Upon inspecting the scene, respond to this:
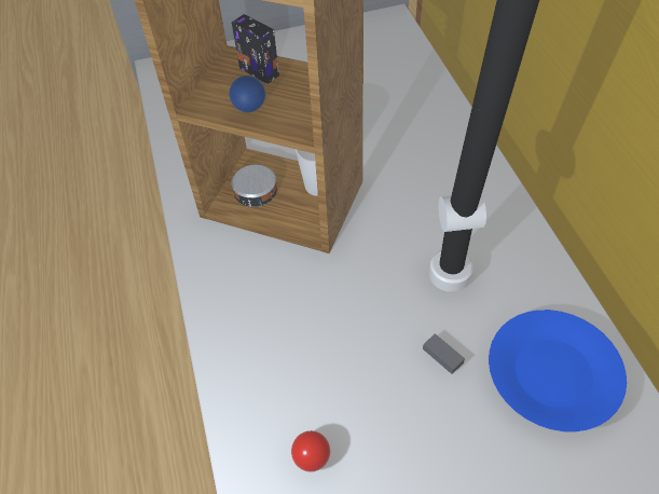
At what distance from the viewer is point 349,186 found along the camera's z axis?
47.83 inches

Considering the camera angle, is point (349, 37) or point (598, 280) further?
point (598, 280)

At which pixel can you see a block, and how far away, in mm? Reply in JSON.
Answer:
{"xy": [443, 354], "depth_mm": 1055}

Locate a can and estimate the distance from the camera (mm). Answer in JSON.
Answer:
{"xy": [254, 186], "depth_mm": 1244}

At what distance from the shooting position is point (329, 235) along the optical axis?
1.168m

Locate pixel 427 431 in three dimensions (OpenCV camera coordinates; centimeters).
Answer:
(14.7, 27.8, 99.7)

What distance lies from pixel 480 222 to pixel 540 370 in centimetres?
25.7

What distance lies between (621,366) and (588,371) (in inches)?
1.95

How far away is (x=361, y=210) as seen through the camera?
126.1 centimetres

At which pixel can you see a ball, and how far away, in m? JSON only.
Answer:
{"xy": [247, 94], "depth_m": 1.004}

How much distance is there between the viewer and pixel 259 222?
1235mm

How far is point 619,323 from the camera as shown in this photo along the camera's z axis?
118.5 centimetres

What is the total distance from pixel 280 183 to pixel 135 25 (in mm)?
554

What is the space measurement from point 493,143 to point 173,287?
159.8 centimetres

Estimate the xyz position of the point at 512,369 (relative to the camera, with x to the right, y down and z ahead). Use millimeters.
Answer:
(289, 193, 1047)

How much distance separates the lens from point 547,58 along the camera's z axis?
1.191m

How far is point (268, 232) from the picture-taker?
48.12 inches

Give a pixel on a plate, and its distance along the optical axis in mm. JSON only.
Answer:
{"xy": [558, 370], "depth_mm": 1045}

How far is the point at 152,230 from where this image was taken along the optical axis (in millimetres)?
2399

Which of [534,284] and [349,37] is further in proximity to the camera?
[534,284]
